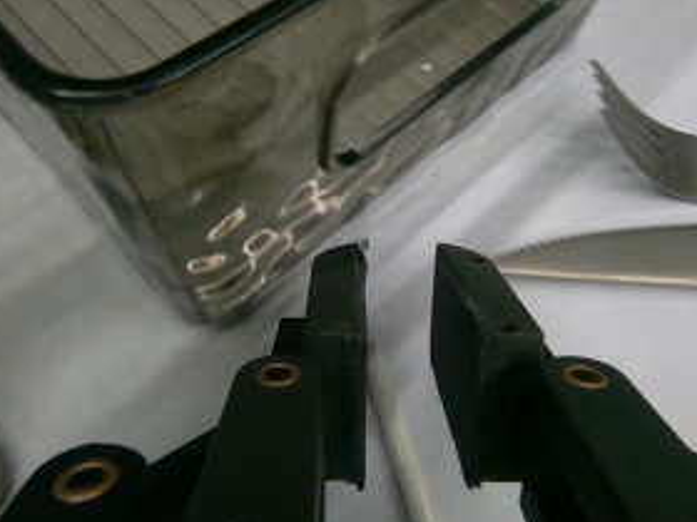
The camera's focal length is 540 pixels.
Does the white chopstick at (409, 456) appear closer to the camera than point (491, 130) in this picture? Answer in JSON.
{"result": true}

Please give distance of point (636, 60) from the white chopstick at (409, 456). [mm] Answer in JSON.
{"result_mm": 142}

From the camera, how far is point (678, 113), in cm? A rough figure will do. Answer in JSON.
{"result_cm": 16}

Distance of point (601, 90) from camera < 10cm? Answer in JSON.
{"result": false}

